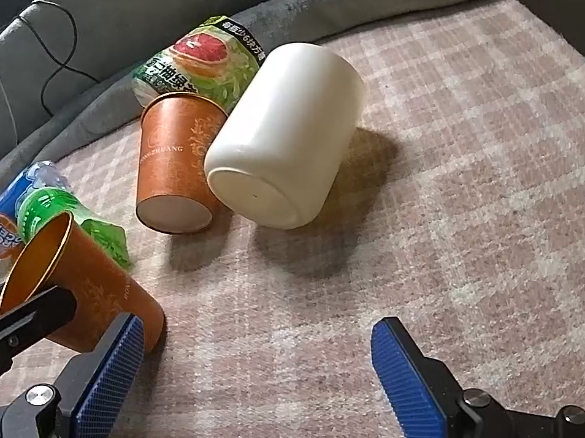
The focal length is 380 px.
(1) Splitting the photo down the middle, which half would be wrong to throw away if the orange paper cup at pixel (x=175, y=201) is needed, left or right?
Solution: Left.
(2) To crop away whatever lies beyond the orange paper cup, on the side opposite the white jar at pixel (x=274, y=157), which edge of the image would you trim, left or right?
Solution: Left.
